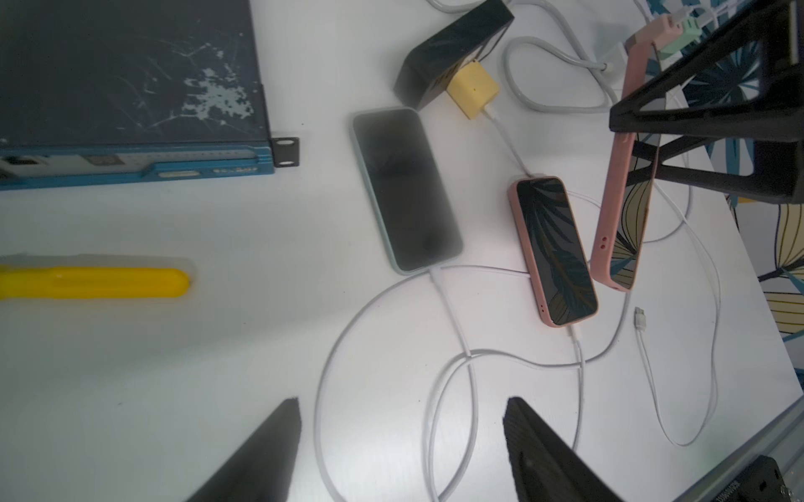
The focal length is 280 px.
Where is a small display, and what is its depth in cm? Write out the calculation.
Pixel: (411, 204)
Edges: (381, 110), (431, 265)
Size in the image = √((431 − 381)² + (265 − 110)²) = 163 px
Actual size ≈ 14.6 cm
Depth = focal length × actual size ÷ size in the image = 280 × 14.6 ÷ 163 = 25.1 cm
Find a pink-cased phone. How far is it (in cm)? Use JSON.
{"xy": [640, 51], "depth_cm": 17.6}
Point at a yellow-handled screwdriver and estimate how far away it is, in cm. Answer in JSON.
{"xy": [168, 283], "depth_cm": 18.4}
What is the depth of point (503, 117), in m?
0.338
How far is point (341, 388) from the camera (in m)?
0.216
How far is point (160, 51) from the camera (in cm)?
18.2
